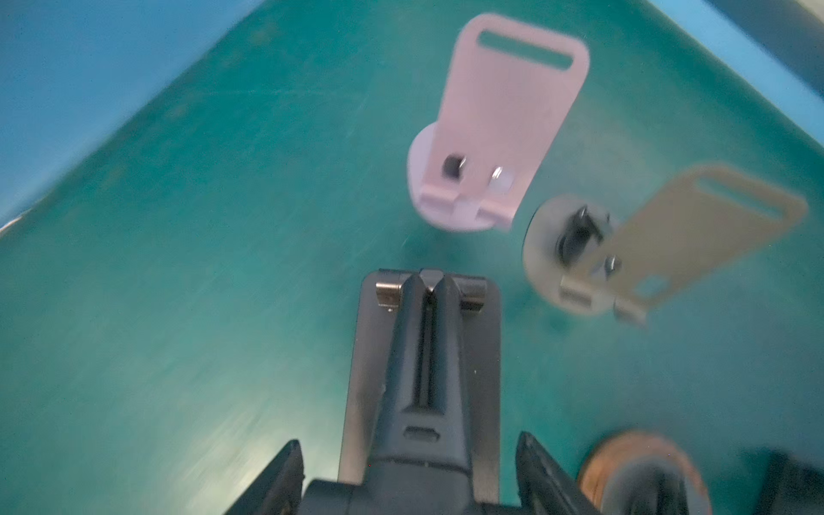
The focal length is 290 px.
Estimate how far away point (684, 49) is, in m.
0.256
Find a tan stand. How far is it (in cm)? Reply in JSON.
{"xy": [677, 232], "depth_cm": 13.2}
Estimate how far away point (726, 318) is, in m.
0.221
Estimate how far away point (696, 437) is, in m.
0.205
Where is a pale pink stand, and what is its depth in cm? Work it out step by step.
Location: (498, 125)
Endpoints: (441, 104), (548, 150)
Span in pixels = sqrt((548 - 441)^2 + (150 - 104)^2) = 116 px
Actual span ≈ 6.1 cm
Depth = focal length * actual span / span in pixels = 290 * 6.1 / 116 = 15.2 cm
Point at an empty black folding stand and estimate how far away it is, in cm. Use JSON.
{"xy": [423, 357], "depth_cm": 9.8}
